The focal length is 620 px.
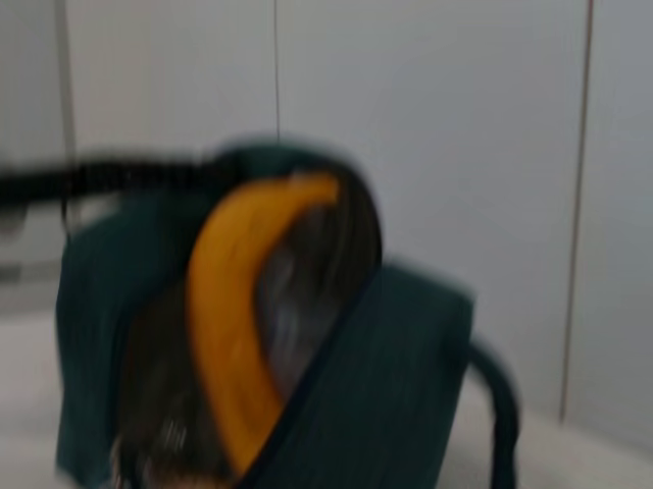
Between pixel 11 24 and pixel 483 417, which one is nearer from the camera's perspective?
pixel 483 417

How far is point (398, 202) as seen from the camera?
537 millimetres

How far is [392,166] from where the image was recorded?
21.02 inches

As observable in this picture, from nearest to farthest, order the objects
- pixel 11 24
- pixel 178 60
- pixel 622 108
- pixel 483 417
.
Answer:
pixel 622 108
pixel 483 417
pixel 178 60
pixel 11 24

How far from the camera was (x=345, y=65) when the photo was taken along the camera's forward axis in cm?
55.7

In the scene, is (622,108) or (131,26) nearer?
(622,108)

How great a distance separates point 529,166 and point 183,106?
0.522 m

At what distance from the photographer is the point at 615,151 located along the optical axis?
0.387 m

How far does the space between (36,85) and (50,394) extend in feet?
2.746

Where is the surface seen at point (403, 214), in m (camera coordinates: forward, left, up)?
(0.535, -0.061, 0.028)

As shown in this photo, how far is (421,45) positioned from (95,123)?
747 mm

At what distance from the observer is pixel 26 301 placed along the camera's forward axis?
1.225m

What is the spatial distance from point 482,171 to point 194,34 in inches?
18.00

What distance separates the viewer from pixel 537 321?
17.91 inches

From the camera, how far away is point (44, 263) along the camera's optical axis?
1.235 metres

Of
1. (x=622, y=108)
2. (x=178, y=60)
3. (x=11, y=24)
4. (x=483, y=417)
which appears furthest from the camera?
(x=11, y=24)

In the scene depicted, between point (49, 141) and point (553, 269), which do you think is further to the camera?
point (49, 141)

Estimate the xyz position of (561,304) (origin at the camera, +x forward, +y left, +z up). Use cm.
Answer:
(43.8, -16.1, -4.1)

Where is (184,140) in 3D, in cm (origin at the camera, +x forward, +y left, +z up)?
(82.5, 19.9, 14.2)

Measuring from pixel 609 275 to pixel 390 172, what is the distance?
20.4 centimetres

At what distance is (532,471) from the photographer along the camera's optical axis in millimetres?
421

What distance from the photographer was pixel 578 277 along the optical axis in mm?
422

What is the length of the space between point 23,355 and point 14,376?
0.209 feet
